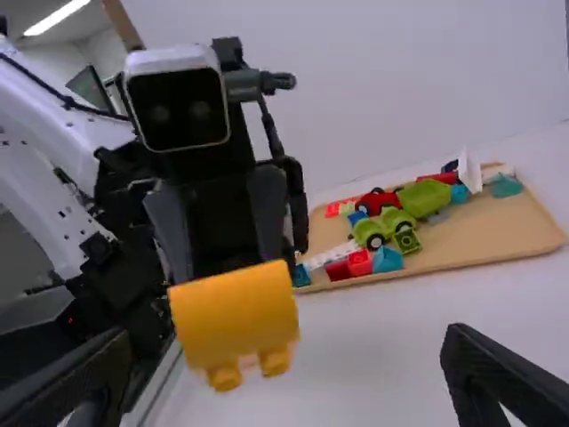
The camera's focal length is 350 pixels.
**Question:** What left-right and up-down translation of the end effector aligns it with the block, leaving depth alone? Tell me briefly.
**Answer:** Approximately 14 millimeters left and 8 millimeters up.

